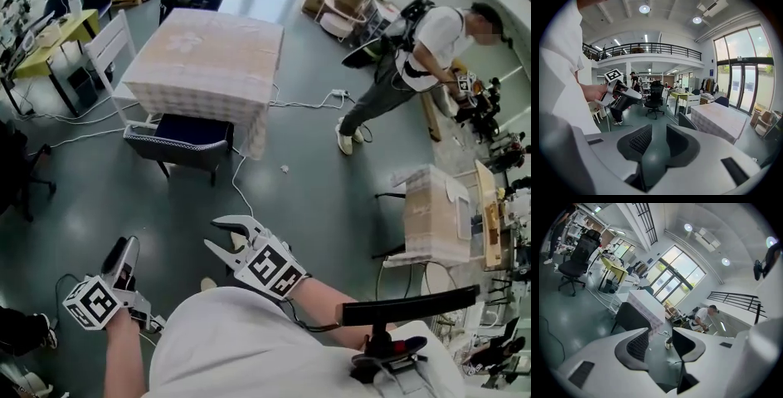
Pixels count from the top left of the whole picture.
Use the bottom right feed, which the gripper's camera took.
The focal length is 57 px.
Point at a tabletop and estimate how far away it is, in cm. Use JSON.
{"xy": [647, 303], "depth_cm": 89.8}
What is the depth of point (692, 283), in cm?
396.2
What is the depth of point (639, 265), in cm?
352.2
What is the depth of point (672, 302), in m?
4.389
